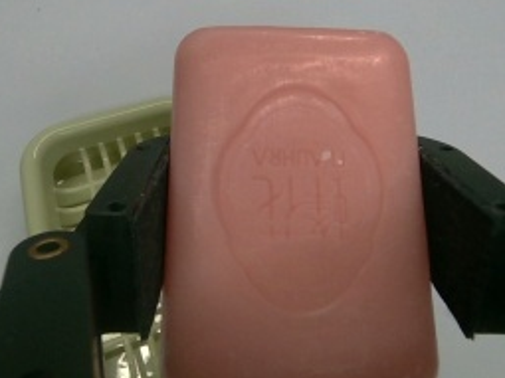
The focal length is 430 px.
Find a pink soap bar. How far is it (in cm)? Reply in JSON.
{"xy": [298, 301], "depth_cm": 6.8}
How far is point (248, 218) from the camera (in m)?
0.070
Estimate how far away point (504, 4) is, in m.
0.290
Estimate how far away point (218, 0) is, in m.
0.275
